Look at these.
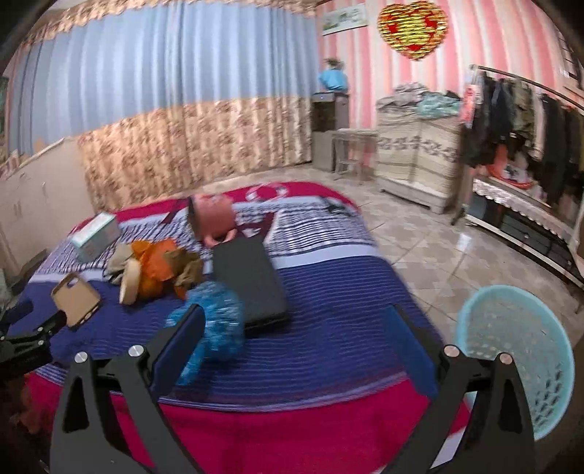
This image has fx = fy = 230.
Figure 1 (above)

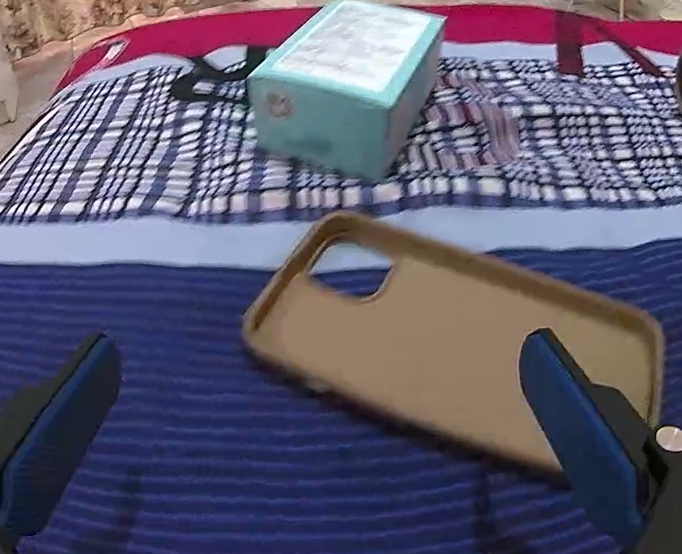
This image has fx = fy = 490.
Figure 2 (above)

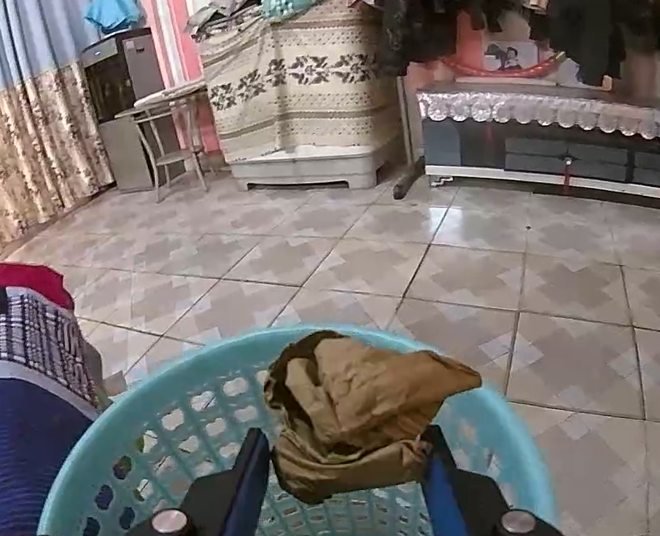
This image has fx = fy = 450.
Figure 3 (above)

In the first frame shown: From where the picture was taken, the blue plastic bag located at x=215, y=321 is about 171 mm away.
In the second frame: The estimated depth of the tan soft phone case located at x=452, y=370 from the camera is 164 mm.
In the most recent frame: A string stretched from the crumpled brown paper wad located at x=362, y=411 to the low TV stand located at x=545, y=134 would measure 1721 mm.
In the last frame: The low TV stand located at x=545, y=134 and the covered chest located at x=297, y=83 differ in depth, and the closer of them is the low TV stand.
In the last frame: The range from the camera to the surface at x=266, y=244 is 1583 mm.
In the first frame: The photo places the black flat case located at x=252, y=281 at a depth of 252 mm.
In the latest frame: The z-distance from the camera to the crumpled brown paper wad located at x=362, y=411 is 101 mm.
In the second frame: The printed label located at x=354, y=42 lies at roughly 228 mm from the camera.
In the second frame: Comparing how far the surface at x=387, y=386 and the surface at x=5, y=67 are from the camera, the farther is the surface at x=5, y=67.
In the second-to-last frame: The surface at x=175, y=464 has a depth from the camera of 138 mm.
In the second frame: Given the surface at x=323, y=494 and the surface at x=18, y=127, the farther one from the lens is the surface at x=18, y=127.
